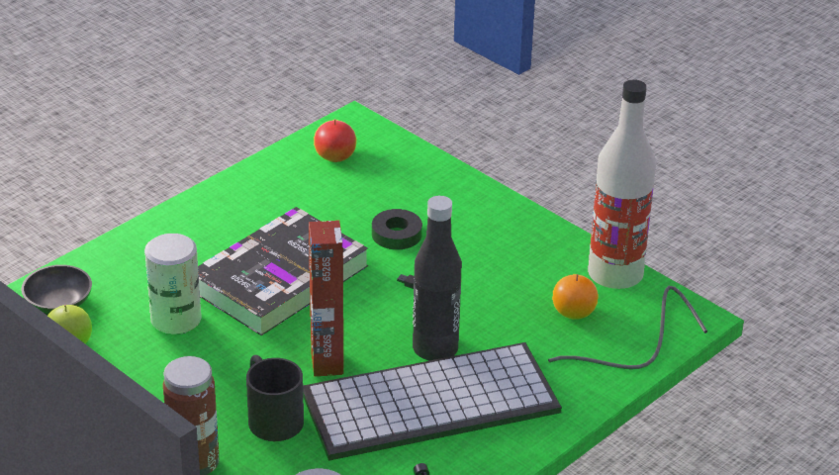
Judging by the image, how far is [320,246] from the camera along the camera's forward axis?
2.299m

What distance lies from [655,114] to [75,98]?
125.4cm

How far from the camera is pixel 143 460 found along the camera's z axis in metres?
1.796

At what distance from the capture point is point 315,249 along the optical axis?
2301 mm

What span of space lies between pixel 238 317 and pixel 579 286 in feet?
1.473

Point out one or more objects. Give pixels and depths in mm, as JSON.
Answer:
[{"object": "book", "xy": [269, 272], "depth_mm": 2543}, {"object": "bowl", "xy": [56, 287], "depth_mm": 2552}]

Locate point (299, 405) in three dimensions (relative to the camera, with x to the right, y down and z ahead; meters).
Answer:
(-0.146, 0.204, 2.316)

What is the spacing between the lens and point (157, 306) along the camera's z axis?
96.77 inches

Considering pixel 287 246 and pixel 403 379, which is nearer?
pixel 403 379

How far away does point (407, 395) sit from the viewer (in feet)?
7.805

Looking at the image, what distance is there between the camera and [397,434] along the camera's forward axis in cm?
232.1

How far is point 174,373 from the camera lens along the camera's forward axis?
2.201 m

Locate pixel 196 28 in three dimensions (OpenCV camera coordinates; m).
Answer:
(-0.511, -0.479, 4.362)

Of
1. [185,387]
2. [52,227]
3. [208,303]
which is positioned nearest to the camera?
[185,387]

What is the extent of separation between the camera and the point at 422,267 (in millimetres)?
2373

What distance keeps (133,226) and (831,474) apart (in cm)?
130.8

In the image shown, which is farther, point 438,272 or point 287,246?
point 287,246

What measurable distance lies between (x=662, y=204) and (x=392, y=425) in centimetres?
163.4
